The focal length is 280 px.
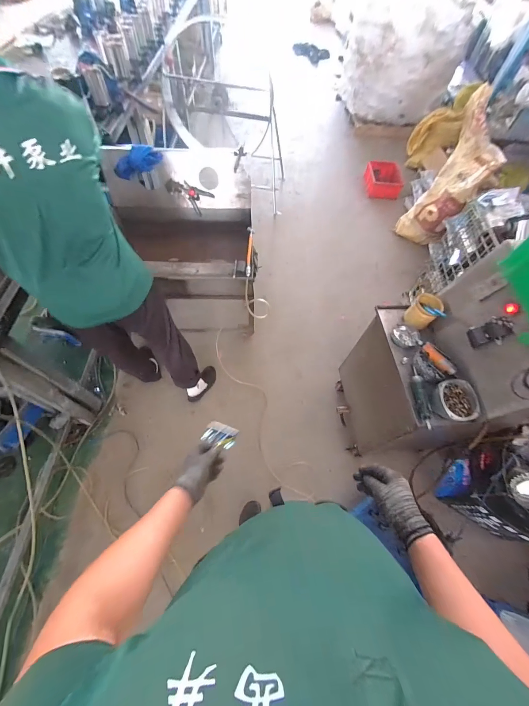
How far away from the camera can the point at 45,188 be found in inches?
27.91

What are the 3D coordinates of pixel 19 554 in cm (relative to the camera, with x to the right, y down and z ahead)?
(-98.6, 80.8, 112.5)

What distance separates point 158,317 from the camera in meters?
1.149

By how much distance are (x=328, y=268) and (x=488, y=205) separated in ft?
3.904

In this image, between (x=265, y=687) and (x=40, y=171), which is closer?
(x=265, y=687)

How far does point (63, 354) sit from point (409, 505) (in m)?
1.930

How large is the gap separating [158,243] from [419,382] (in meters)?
1.465

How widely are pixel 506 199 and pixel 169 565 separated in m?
2.262

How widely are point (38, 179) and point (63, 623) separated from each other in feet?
2.919

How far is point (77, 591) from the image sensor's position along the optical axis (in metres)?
0.362

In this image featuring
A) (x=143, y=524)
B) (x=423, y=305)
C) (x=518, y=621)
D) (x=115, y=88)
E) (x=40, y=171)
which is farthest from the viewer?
(x=115, y=88)

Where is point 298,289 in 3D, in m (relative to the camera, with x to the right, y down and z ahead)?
(0.267, -0.491, 2.179)

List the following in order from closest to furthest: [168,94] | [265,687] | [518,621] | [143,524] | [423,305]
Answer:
1. [265,687]
2. [143,524]
3. [423,305]
4. [518,621]
5. [168,94]

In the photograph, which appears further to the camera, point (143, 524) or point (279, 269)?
point (279, 269)

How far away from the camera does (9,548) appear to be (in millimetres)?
1227

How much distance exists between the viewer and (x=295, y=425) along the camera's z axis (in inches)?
63.89

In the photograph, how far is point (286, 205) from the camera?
8.381 ft

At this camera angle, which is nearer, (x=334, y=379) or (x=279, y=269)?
(x=334, y=379)

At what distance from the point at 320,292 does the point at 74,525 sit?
205.2 cm

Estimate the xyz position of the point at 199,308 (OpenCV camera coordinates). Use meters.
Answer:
(-0.462, -0.320, 1.997)

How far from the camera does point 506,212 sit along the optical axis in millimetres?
1342

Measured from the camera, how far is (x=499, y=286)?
2.995ft

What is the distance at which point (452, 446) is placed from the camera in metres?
1.390
